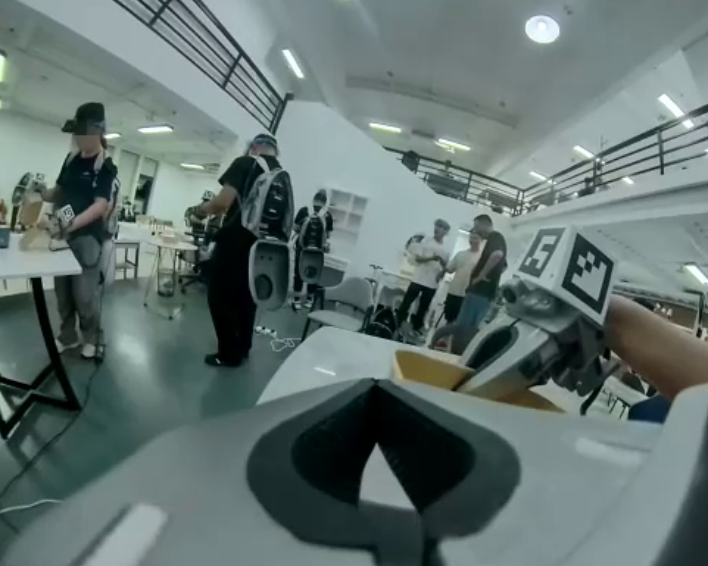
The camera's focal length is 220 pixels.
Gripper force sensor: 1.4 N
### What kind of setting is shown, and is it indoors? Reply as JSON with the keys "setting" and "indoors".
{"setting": "large open workspace with tables", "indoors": true}

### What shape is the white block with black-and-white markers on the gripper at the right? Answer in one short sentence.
It is roughly a cube.

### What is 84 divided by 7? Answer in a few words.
12

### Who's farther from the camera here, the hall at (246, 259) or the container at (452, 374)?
the hall

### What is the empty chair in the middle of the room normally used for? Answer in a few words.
Sitting on

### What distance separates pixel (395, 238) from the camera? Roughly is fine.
3.6 m

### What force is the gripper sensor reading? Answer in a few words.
1.4 N

